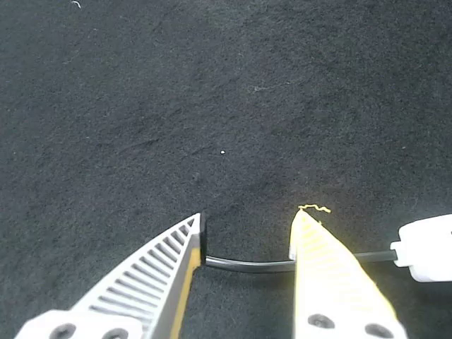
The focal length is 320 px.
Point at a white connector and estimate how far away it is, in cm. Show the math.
Location: (427, 247)
Opposite edges: (420, 219), (420, 282)
Span in pixels = 282 - 219 = 63 px
Actual span: about 2.9 cm
Depth = focal length * actual span / span in pixels = 320 * 2.9 / 63 = 14.7 cm
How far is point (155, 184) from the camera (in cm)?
19.3
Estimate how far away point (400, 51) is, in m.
0.208
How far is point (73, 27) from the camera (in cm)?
24.4
